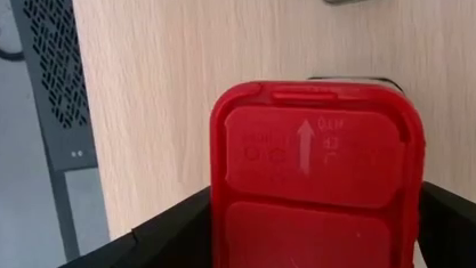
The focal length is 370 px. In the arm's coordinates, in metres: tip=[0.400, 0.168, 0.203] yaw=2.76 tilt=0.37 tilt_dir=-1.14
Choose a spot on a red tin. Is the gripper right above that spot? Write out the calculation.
Red tin: at (314, 211)
Where the gripper would land: (323, 200)
Error right in the picture ≈ 0.003 m
Error up in the picture ≈ 0.006 m (measured parallel to the ground, though from here the point appears below the landing spot)
Picture right, in the arm's axes = (cos(yaw), sin(yaw)) = (cos(2.76), sin(2.76)) = (-0.928, 0.372)
Picture up, in the arm's axes = (-sin(yaw), cos(yaw)) = (-0.372, -0.928)
Move = error right * picture right + error up * picture up = 0.003 * (-0.928, 0.372) + 0.006 * (-0.372, -0.928) = (-0.005, -0.004) m
New position = tip + move = (0.400, 0.168) + (-0.005, -0.004) = (0.395, 0.164) m
Length of the move = sqrt((-0.005)^2 + (-0.004)^2) = 0.006 m
Lined up (within 0.02 m)? 0.006 < 0.02, so yes
